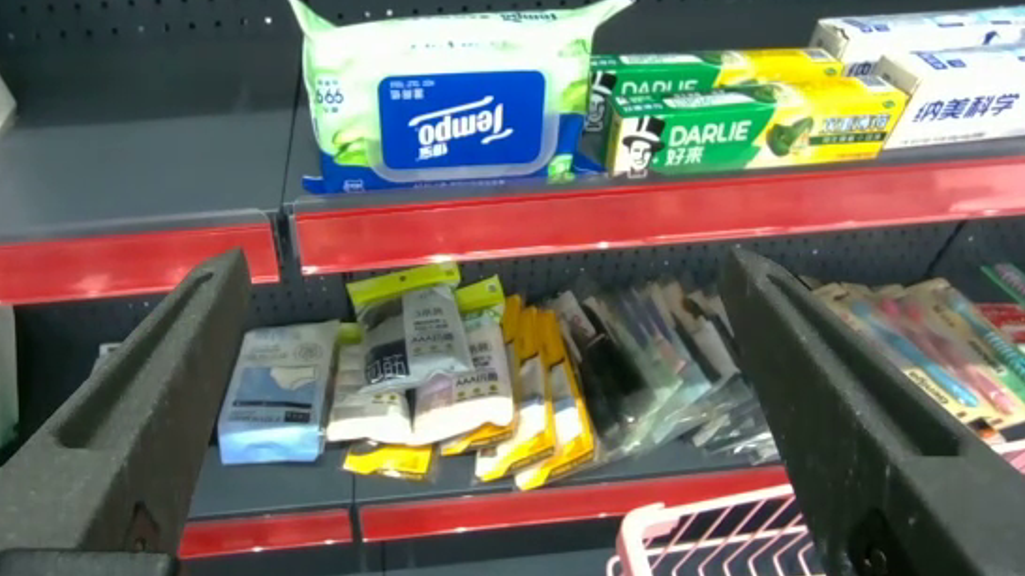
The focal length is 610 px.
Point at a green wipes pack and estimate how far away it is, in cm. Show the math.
Position in the image: (449, 94)
Edge pixels: (309, 94), (589, 93)
Size in pixels = sqrt((589 - 309)**2 + (94 - 93)**2) = 280 px
Real size ~ 17.4 cm
Depth = focal length * real size / size in pixels = 610 * 17.4 / 280 = 37.9 cm
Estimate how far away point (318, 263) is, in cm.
42.6
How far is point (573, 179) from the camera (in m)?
0.425
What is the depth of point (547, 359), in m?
0.812
